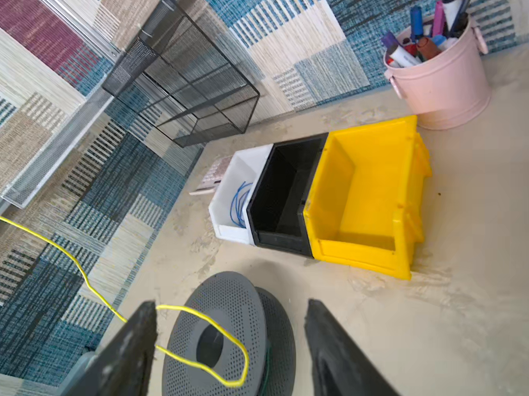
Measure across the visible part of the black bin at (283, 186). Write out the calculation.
Physical size ≈ 18.5 cm
Edges: (277, 249), (291, 140)
Size in pixels = √((291 - 277)² + (249 - 140)²) = 110 px
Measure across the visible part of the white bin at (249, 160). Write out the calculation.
Physical size ≈ 18.8 cm
Edges: (228, 240), (245, 149)
Size in pixels = √((245 - 228)² + (240 - 149)²) = 93 px
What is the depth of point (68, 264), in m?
0.76
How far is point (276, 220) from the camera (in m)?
0.49
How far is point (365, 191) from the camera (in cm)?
40.7
